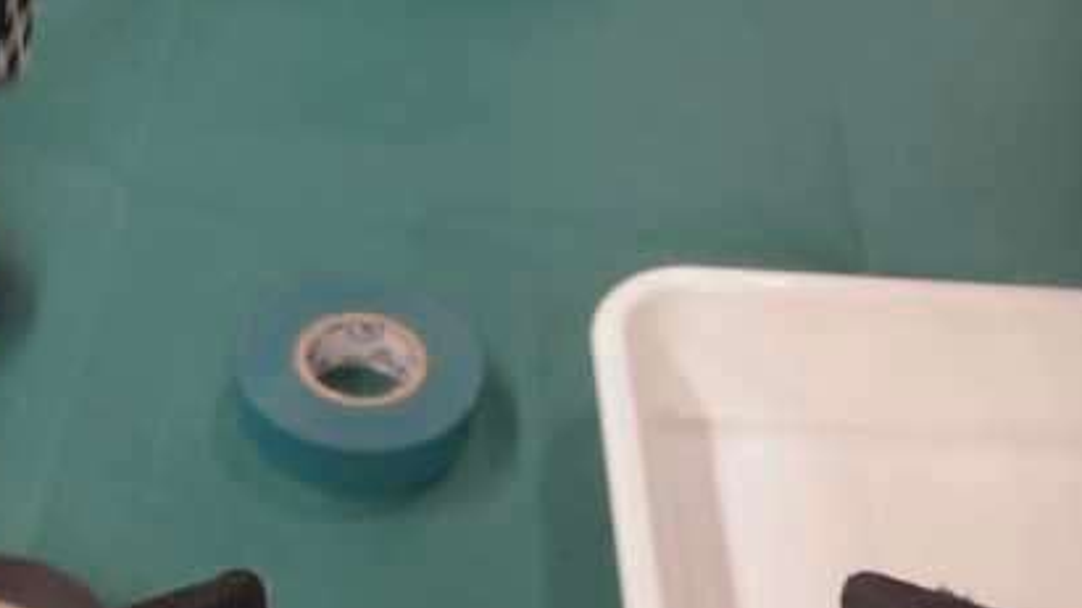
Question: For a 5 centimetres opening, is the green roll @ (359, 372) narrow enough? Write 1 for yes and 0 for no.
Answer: 0

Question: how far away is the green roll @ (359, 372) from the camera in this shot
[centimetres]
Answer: About 49.2 centimetres from the camera.

